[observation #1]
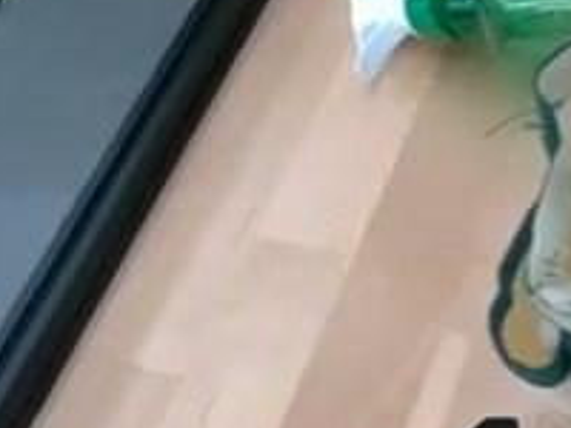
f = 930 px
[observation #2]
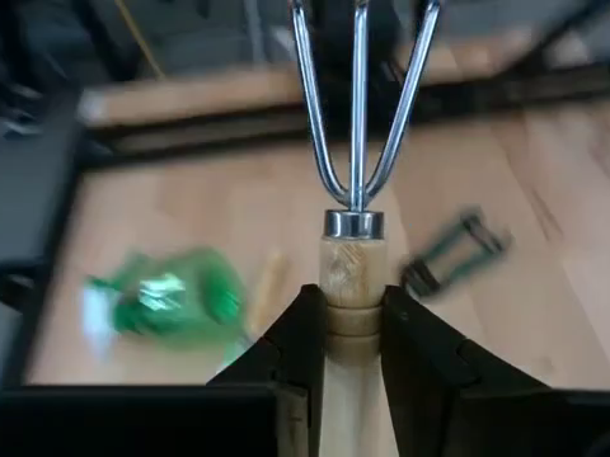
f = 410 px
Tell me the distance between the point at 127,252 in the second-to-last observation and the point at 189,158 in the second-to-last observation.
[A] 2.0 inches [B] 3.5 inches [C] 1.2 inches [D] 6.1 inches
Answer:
A
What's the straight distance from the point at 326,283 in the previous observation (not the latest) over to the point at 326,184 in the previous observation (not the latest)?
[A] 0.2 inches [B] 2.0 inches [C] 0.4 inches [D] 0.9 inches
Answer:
B
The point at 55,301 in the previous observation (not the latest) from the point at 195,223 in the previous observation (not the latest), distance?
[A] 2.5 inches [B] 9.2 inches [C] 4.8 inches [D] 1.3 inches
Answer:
A
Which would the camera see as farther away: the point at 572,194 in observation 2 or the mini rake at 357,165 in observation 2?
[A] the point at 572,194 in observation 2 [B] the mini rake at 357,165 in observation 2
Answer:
A
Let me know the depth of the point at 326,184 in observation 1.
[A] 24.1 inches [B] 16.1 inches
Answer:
B
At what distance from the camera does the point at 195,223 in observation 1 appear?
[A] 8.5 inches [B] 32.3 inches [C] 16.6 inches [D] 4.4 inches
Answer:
C
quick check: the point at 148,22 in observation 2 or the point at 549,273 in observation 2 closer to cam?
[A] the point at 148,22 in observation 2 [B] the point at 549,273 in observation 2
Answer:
B
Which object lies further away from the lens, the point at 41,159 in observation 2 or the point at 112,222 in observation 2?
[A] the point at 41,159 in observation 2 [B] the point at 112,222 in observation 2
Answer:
A
